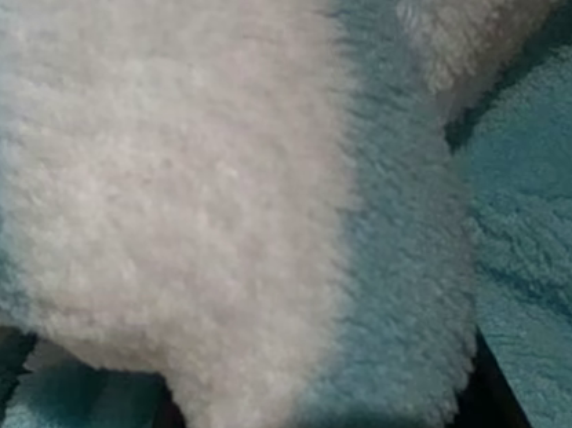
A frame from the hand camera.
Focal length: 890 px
The point at (513, 59) lies at roughly 11.5 cm from the camera.
The point at (97, 260) lies at roughly 7.6 cm from the camera.
The point at (79, 150) lies at roughly 7.7 cm from the camera.
The point at (549, 350) lies at roughly 11.1 cm from the camera.
The point at (309, 390) lies at roughly 7.6 cm from the camera.
The point at (39, 158) lies at roughly 7.6 cm from the camera.
The camera is separated from the point at (139, 198) by 7.7 cm.
A straight line from the point at (79, 150) to the point at (139, 198) would be 0.7 cm long.
